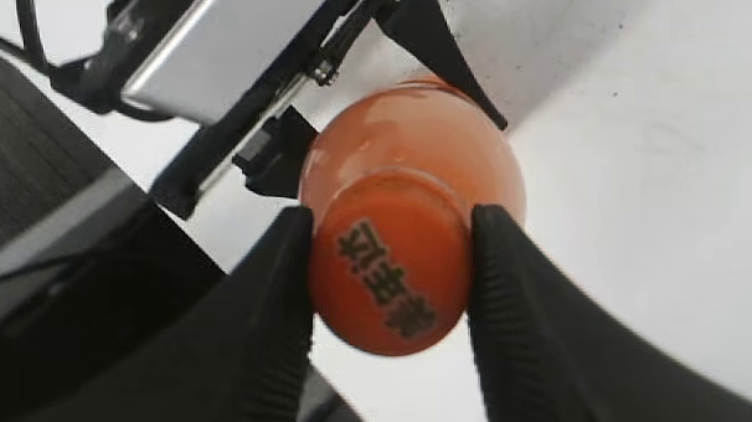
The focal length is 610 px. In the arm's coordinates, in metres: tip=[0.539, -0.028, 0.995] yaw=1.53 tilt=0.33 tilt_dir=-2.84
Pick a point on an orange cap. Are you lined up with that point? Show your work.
Orange cap: pixel (393, 277)
Spot straight below the gripper: (394, 253)
Offset right in the image ~ 0.002 m
Offset up in the image ~ 0.002 m
Image right, in the arm's axes = (cos(yaw), sin(yaw)) = (cos(1.53), sin(1.53)) = (0.041, 0.999)
Image up, in the arm's axes = (-sin(yaw), cos(yaw)) = (-0.999, 0.041)
Move = offset right * image right + offset up * image up = 0.002 * (0.041, 0.999) + 0.002 * (-0.999, 0.041) = (-0.002, 0.002) m
Goal = tip + move = (0.539, -0.028) + (-0.002, 0.002) = (0.537, -0.026) m
Length of the move = sqrt((-0.002)**2 + 0.002**2) = 0.003 m
Lined up (within 0.02 m)? 0.003 < 0.02, so yes
